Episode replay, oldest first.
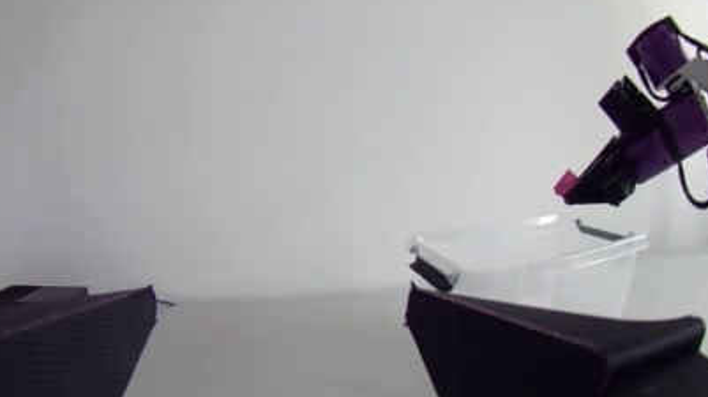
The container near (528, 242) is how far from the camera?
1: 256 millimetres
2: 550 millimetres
2
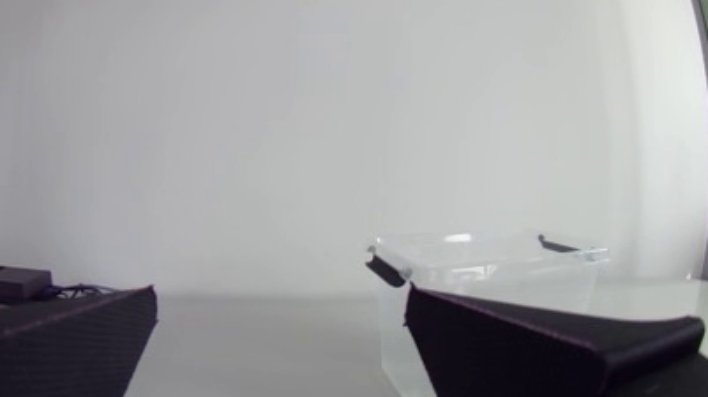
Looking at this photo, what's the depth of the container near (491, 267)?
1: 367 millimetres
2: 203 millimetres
1
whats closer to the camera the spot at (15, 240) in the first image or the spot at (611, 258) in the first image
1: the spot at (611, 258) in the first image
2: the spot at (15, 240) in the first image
1
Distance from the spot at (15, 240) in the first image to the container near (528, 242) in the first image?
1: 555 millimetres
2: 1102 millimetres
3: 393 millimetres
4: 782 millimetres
2
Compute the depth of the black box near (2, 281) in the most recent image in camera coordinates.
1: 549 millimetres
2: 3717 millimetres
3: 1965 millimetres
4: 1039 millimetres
1
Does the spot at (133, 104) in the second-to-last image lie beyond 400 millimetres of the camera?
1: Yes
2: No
1
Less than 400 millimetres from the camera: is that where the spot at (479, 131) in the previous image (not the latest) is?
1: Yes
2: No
2
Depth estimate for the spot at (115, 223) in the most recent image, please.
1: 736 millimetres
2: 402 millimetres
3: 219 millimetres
1
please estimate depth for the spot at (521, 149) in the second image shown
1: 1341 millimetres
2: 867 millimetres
2
